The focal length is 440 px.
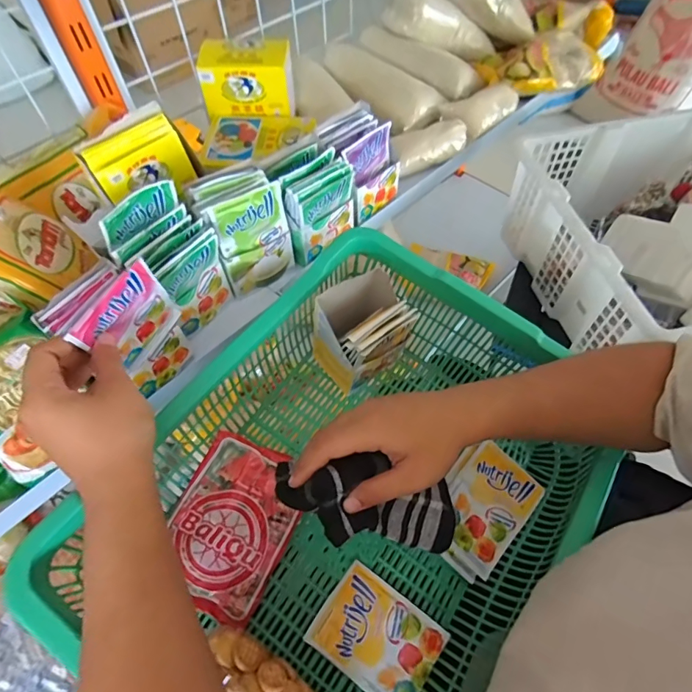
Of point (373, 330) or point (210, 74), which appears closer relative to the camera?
point (373, 330)

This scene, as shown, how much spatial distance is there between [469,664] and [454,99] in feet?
2.361

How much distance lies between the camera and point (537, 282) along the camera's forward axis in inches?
26.05

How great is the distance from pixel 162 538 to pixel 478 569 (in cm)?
29.2

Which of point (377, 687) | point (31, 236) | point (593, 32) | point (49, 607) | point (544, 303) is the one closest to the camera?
point (49, 607)

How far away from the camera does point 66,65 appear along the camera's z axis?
485mm

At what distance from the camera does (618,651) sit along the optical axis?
8.92 inches

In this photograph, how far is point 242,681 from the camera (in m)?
0.328

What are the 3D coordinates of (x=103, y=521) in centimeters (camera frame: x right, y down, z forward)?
(-14.6, 10.5, 26.1)

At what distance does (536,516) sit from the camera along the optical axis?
43.7 cm

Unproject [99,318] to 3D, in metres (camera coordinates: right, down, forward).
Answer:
(-0.189, -0.021, 0.334)

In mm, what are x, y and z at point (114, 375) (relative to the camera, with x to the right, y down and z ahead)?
(-167, 21, 314)

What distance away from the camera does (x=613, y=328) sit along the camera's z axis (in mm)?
518

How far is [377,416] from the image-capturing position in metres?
0.327

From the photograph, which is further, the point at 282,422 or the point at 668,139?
the point at 668,139

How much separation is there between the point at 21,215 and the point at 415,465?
0.435 metres

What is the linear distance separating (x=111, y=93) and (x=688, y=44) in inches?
66.05

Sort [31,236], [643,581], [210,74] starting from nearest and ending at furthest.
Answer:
[643,581], [31,236], [210,74]

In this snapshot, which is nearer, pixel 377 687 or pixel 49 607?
pixel 49 607

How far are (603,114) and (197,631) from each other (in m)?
1.827

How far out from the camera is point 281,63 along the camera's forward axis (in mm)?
560

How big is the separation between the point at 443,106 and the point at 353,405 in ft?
1.576

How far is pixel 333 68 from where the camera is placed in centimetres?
69.6
